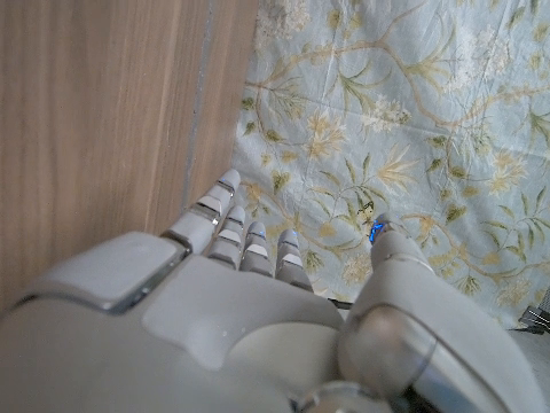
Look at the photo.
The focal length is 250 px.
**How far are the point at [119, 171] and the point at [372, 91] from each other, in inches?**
The distance is about 20.9 in.

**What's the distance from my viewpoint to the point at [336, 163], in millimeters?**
Somewhere near 594 mm.

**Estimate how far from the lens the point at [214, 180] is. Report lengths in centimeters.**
The camera is 47.6 cm from the point at [214, 180].

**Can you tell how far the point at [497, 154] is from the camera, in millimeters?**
It's roughly 573 mm from the lens.

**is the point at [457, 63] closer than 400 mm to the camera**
no

